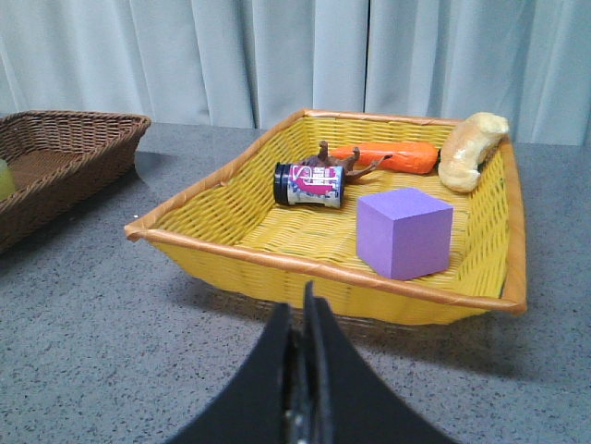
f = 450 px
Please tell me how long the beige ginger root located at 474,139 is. ~3.7 inches
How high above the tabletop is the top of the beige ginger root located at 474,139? ~3.8 inches
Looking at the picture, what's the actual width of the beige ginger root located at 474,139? ~2.0 inches
